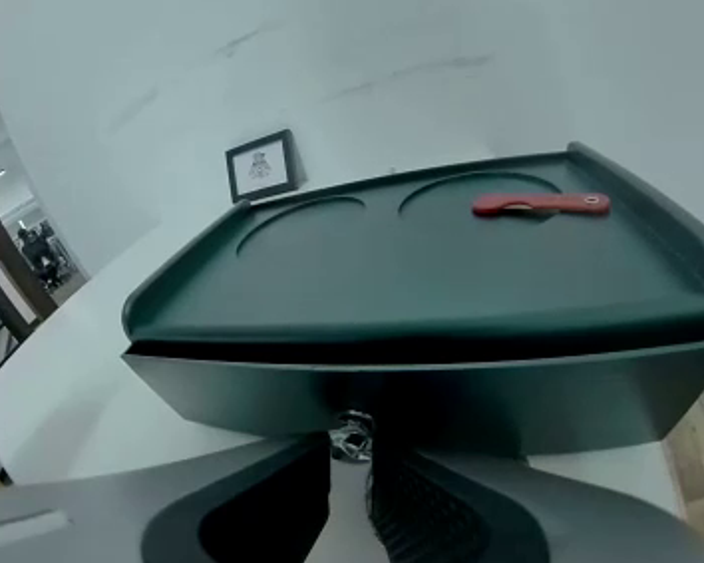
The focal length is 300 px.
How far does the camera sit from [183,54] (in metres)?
0.452

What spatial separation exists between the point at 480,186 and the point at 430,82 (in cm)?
37.7

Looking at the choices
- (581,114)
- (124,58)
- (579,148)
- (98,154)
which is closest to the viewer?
(579,148)

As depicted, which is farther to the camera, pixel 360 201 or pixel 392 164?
pixel 392 164

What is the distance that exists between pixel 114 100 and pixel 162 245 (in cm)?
38.9

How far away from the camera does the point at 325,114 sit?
1.589 ft

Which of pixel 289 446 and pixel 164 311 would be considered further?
pixel 164 311

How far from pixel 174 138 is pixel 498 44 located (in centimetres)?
63.5

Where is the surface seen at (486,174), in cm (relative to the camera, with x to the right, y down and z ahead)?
(7.8, -6.3, 16.2)

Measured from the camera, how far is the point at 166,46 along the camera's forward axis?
444 mm

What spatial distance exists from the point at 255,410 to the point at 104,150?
85.7 cm

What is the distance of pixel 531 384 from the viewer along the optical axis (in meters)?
0.087

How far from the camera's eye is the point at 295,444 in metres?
0.087

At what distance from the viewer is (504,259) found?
3.84 inches

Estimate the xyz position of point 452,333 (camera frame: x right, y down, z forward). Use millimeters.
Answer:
(31, 16, 89)

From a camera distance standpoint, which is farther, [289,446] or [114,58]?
[114,58]

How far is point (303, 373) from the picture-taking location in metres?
0.104

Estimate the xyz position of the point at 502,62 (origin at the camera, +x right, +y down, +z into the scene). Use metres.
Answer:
(0.227, -0.337, 0.374)

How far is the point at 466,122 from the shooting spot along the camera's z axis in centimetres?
44.2

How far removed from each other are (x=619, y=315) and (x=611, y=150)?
0.547 meters

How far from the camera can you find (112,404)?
20.8 cm

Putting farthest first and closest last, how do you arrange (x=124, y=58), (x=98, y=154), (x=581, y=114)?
(x=98, y=154) → (x=124, y=58) → (x=581, y=114)

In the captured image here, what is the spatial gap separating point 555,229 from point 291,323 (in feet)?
0.355
